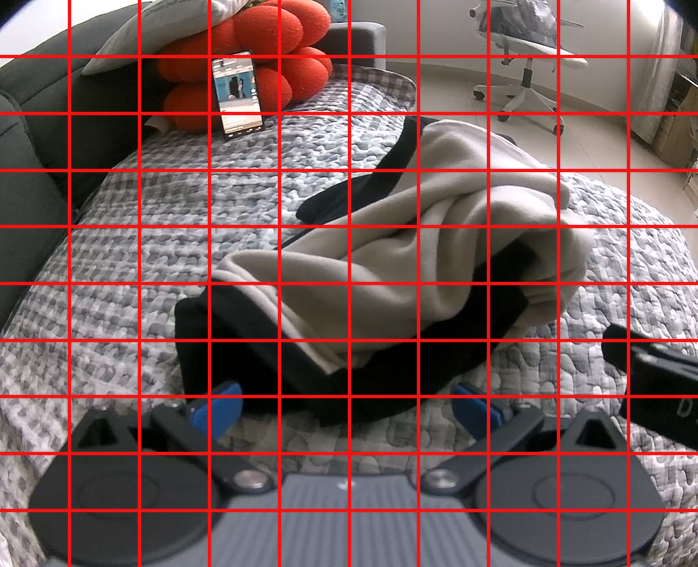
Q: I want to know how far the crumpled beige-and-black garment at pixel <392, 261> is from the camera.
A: Roughly 18.1 cm from the viewpoint.
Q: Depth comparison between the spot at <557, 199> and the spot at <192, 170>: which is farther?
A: the spot at <192, 170>
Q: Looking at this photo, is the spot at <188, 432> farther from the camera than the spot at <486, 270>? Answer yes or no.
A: No.
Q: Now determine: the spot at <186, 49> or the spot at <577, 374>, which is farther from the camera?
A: Probably the spot at <186, 49>.
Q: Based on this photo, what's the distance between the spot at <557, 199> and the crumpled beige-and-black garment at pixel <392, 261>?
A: Close to 16.1 cm.
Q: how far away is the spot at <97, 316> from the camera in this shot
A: Close to 29.7 cm.
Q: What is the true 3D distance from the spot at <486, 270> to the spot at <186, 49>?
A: Straight line: 62.3 cm.
